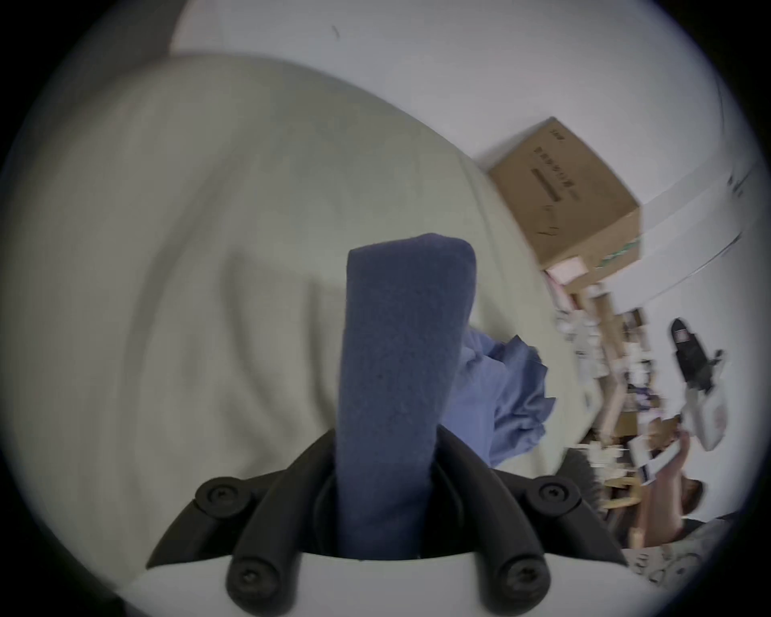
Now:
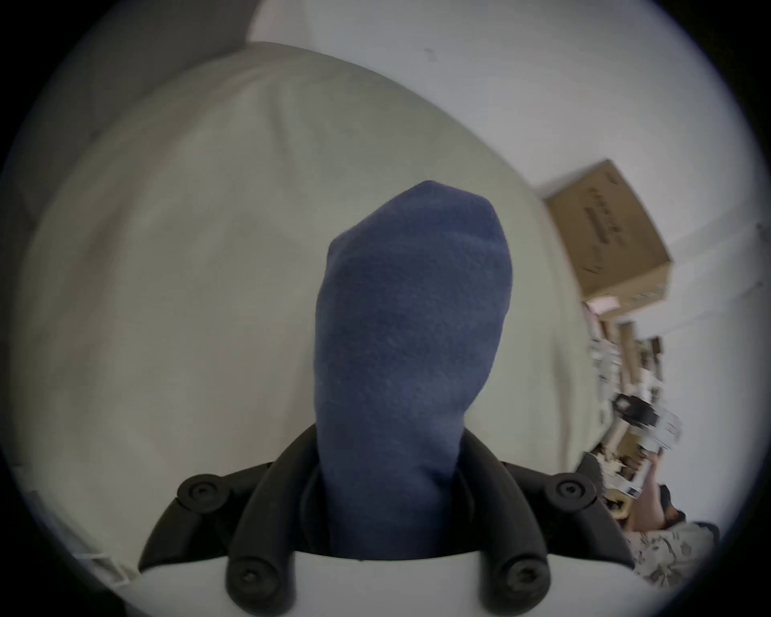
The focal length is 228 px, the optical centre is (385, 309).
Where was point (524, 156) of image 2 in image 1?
[455, 123]
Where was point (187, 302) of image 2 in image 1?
out of view
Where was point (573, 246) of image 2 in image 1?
[523, 212]
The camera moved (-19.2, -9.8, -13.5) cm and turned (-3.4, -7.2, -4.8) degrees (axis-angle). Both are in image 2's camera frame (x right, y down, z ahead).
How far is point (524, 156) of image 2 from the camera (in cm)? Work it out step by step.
Match in image 1: (455, 123)
Lens distortion: too large to triangulate
Depth by eye ≈ 77.4 cm
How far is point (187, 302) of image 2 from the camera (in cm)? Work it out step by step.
Match in image 1: out of view, so can't triangulate
Depth by eye ≈ 13.5 cm
